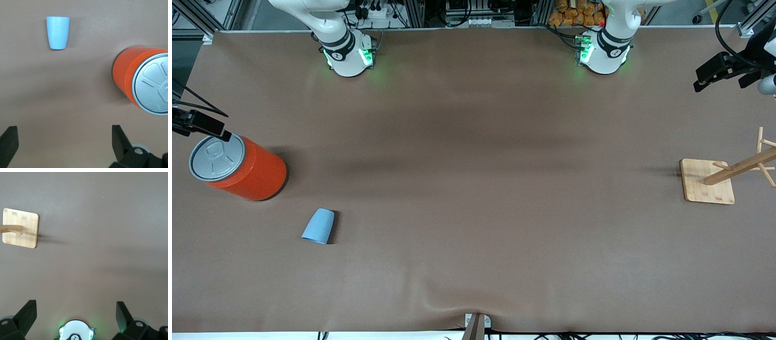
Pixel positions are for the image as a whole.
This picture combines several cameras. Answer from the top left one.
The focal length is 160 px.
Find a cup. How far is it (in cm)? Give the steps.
Position in the image: (57, 31)
Edges: (58, 16), (58, 49)
Size in the image = 49 - 16 = 33 px
Physical size ≈ 11.0 cm
Depth = focal length * physical size / size in the image = 160 * 11.0 / 33 = 53.3 cm
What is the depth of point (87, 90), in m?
0.620
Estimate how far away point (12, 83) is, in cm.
62.3
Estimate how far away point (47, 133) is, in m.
0.658
